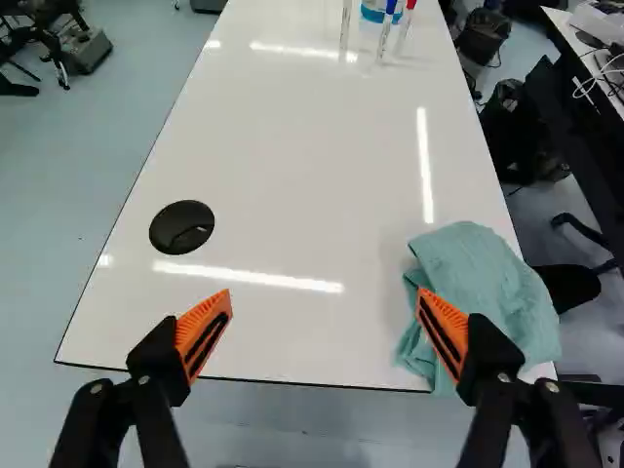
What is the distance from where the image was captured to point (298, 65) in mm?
510

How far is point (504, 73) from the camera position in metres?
1.89

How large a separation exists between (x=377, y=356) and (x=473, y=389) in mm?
180

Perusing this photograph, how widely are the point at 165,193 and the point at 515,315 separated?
19.02 inches

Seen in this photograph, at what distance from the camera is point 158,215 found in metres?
0.34

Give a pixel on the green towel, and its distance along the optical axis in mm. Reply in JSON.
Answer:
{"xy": [477, 288], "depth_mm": 239}

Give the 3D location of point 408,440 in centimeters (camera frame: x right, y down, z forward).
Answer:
(32.8, 74.9, 87.1)

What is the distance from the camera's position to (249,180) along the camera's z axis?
0.38 metres

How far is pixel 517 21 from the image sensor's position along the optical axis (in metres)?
2.29

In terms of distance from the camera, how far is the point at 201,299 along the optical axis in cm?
29.6

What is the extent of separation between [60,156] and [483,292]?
6.776 ft

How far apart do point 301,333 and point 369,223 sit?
184 mm

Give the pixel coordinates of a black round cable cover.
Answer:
[181,227]

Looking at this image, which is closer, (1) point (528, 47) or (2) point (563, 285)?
(2) point (563, 285)

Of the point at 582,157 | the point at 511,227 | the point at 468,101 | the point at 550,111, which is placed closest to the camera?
the point at 511,227

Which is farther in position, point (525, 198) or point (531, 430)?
point (525, 198)

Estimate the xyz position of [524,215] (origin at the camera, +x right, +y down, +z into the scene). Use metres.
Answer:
(1.149, -0.153, 1.307)

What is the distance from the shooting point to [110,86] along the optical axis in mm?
1562

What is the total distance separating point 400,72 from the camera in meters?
0.52
